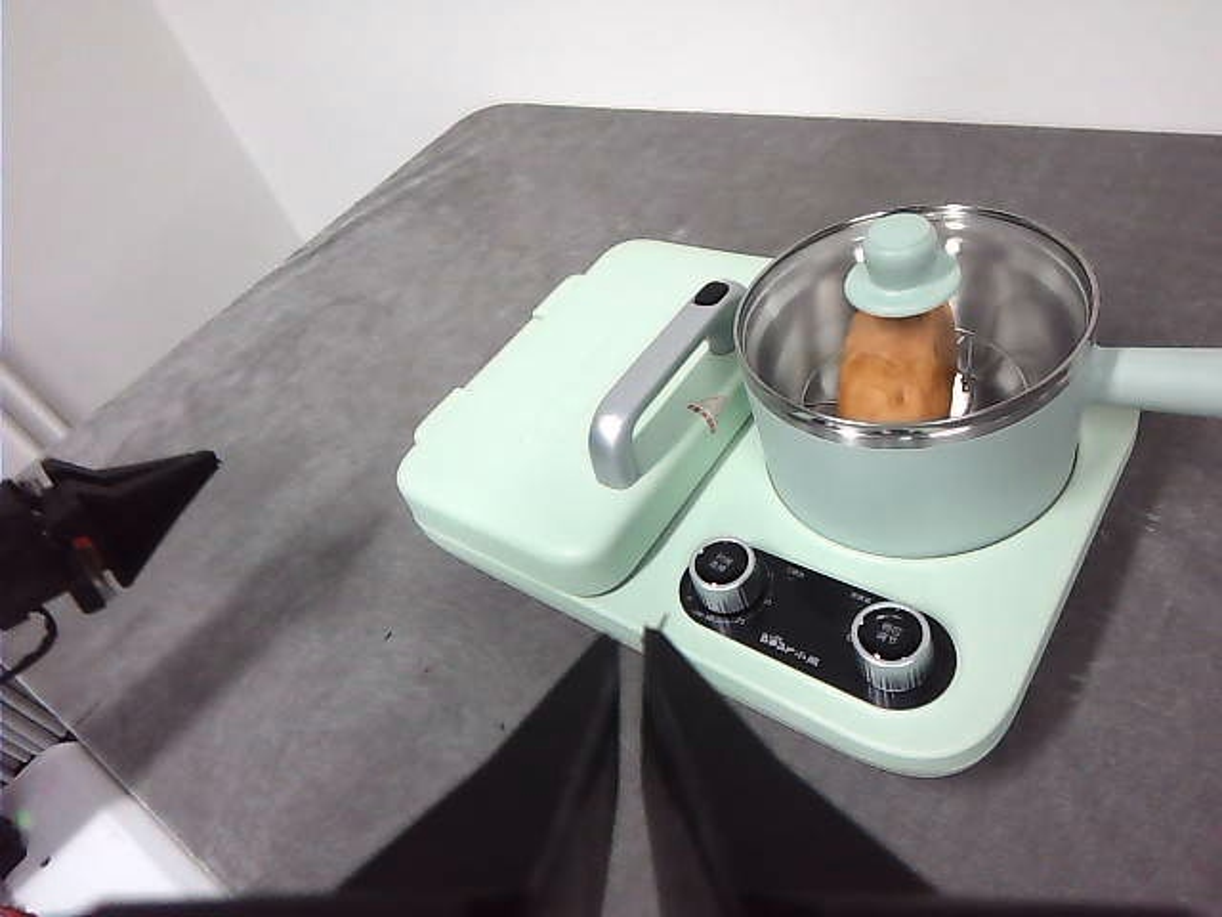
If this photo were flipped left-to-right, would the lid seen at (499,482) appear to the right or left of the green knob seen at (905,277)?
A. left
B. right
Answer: B
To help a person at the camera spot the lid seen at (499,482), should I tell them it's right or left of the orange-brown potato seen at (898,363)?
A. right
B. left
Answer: B
